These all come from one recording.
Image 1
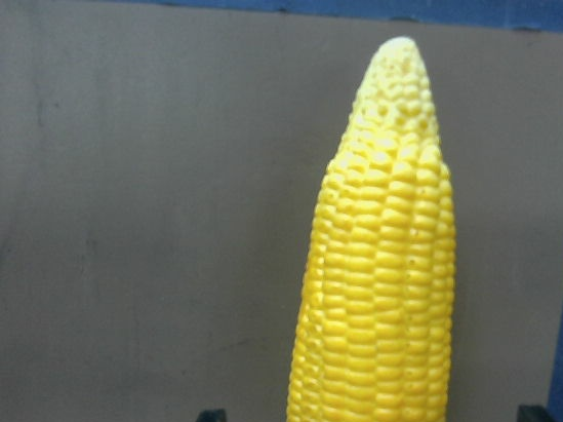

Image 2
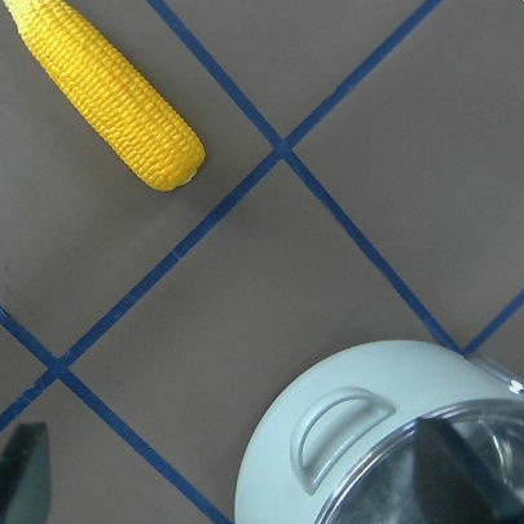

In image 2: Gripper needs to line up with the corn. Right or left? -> Left.
